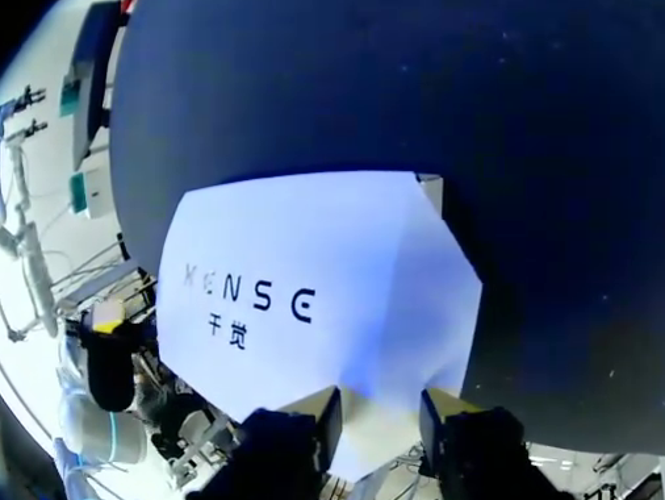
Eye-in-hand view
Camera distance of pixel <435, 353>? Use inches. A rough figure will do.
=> 4 in.
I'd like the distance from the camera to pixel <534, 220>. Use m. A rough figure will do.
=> 0.11 m.
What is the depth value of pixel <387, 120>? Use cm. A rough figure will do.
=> 14 cm.
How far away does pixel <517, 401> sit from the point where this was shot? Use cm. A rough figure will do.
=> 14 cm.
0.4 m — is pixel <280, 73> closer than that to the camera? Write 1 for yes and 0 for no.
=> 1
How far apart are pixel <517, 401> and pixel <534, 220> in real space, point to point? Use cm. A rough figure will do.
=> 13 cm.
